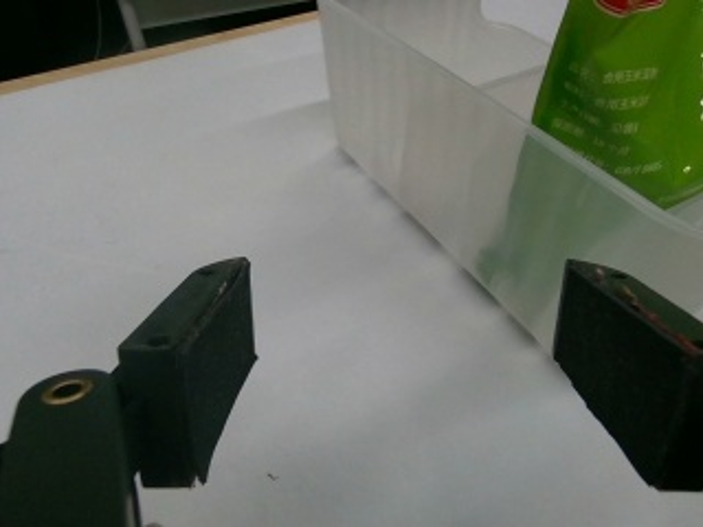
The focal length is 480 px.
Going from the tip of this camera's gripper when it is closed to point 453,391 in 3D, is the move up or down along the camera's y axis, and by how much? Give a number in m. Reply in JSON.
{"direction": "down", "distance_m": 0.044}

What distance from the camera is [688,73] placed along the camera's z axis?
0.490ft

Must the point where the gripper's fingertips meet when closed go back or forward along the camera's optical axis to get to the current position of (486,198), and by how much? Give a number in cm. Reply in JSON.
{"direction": "forward", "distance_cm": 7.3}

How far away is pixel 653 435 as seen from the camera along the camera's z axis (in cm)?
7.4

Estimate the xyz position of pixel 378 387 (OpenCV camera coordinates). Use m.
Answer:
(0.011, 0.049, 0.188)

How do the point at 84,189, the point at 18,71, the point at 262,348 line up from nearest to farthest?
the point at 262,348 → the point at 84,189 → the point at 18,71

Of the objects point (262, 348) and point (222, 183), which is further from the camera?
point (222, 183)

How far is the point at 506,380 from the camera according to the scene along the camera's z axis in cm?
19.0

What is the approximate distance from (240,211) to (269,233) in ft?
0.08

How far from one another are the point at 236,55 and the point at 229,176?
0.17 metres

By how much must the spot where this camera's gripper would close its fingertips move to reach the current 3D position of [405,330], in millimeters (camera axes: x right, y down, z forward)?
(11, 23, 95)

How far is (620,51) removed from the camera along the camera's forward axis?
0.480 feet

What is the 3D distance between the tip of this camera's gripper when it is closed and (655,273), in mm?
78

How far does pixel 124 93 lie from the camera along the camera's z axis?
351 mm

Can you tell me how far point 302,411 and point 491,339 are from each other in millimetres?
85

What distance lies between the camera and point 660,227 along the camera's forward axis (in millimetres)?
125

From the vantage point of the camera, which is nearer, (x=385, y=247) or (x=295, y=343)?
(x=295, y=343)

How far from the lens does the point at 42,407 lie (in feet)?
0.20

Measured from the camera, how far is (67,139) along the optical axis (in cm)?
31.0

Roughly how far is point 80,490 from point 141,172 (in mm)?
268

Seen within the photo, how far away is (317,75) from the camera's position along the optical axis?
372 mm

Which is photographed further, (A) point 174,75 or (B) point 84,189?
(A) point 174,75

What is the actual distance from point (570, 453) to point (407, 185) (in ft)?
0.45

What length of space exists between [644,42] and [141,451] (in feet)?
0.56

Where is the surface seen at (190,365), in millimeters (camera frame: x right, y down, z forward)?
(-23, 15, 68)

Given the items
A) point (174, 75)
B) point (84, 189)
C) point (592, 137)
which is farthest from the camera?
point (174, 75)

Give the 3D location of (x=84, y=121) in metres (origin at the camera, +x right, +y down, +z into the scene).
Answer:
(-0.181, -0.097, 0.324)
